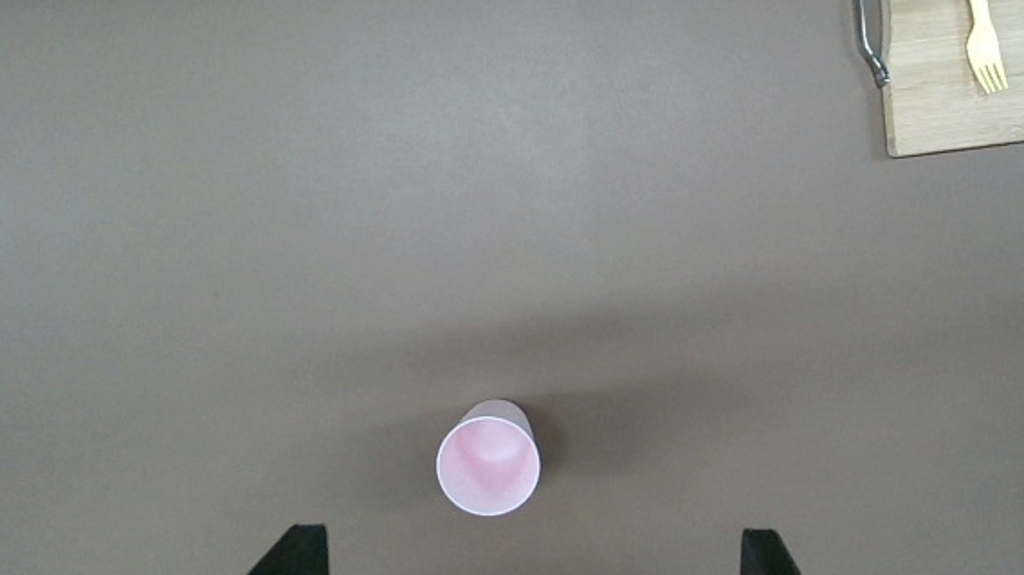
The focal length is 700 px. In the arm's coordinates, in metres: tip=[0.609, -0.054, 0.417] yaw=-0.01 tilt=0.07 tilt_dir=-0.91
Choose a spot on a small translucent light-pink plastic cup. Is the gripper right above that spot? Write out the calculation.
Small translucent light-pink plastic cup: at (487, 460)
Going straight down, the gripper lands at: (547, 282)
Error right in the picture ≈ -0.056 m
Error up in the picture ≈ -0.147 m
Picture right, in the arm's axes = (cos(yaw), sin(yaw)) = (cos(-0.01), sin(-0.01)) = (1.000, -0.010)
Picture up, in the arm's axes = (-sin(yaw), cos(yaw)) = (0.010, 1.000)
Move = error right × picture right + error up × picture up = -0.056 × (1.000, -0.010) + (-0.147) × (0.010, 1.000) = (-0.057, -0.146) m
Target = tip + move = (0.609, -0.054) + (-0.057, -0.146) = (0.552, -0.200) m
Distance to move = √((-0.057)² + (-0.146)²) = 0.157 m
Lined up (within 0.02 m)? 0.157 ≥ 0.02, so no
